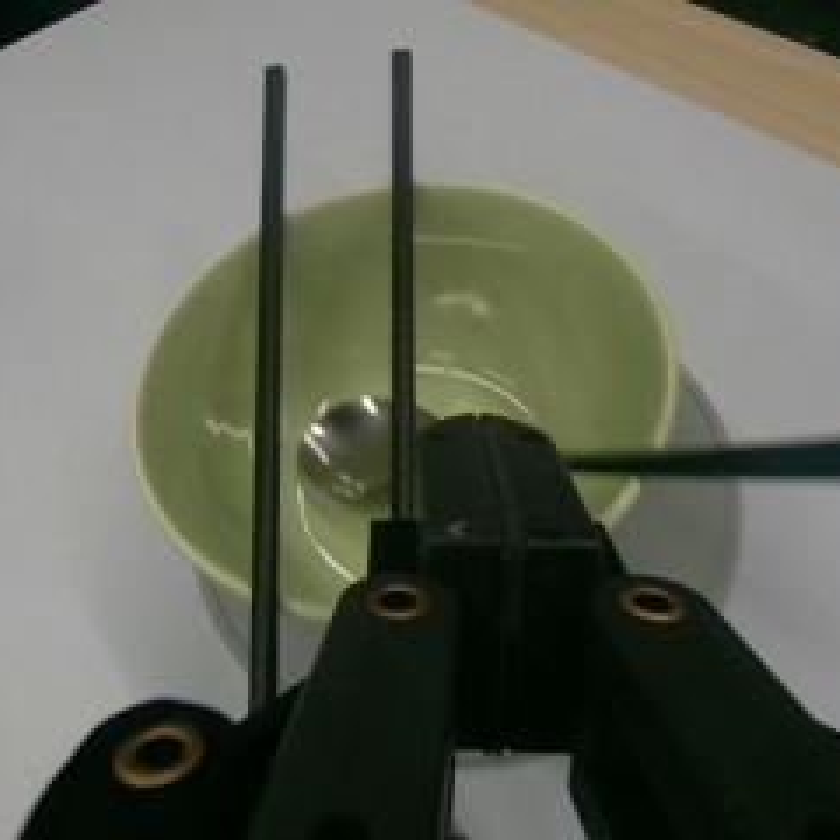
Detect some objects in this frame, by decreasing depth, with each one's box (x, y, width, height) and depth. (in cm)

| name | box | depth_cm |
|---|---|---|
| green bowl | [133, 186, 546, 434] | 21.3 |
| grey plate | [200, 368, 542, 322] | 21.0 |

